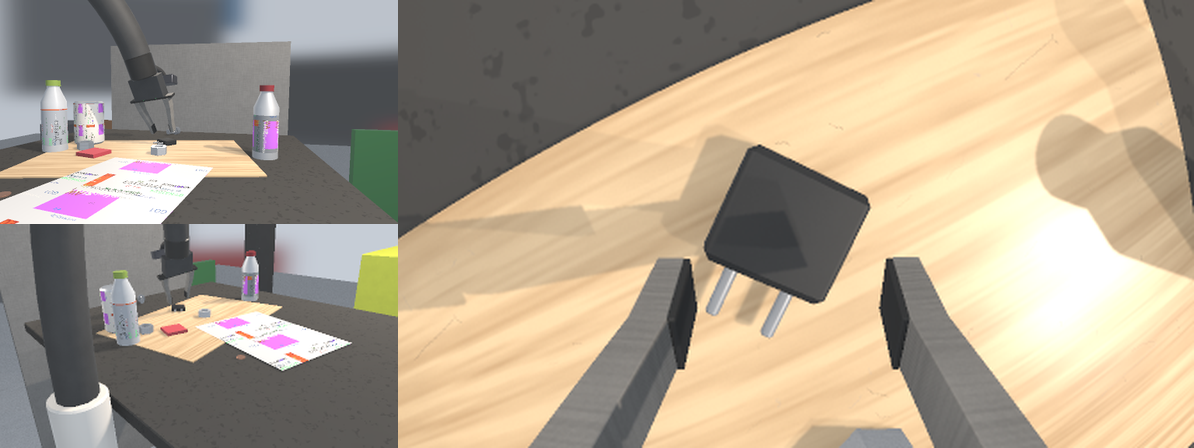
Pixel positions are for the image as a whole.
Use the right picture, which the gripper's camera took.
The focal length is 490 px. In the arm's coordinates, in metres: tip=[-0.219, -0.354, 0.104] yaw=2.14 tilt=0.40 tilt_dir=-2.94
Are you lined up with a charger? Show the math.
Charger: at (783, 231)
Going straight down, the gripper lands at: (777, 262)
Error right in the image ~ 0.001 m
Error up in the image ~ 0.010 m
Image right, in the arm's axes = (cos(yaw), sin(yaw)) = (cos(2.14), sin(2.14)) = (-0.539, 0.842)
Image up, in the arm's axes = (-sin(yaw), cos(yaw)) = (-0.842, -0.539)
Move = error right * image right + error up * image up = 0.001 * (-0.539, 0.842) + 0.010 * (-0.842, -0.539) = (-0.009, -0.005) m
Goal = tip + move = (-0.219, -0.354) + (-0.009, -0.005) = (-0.228, -0.359) m
Distance to move = sqrt((-0.009)**2 + (-0.005)**2) = 0.010 m
Lined up (within 0.02 m)? 0.010 < 0.02, so yes
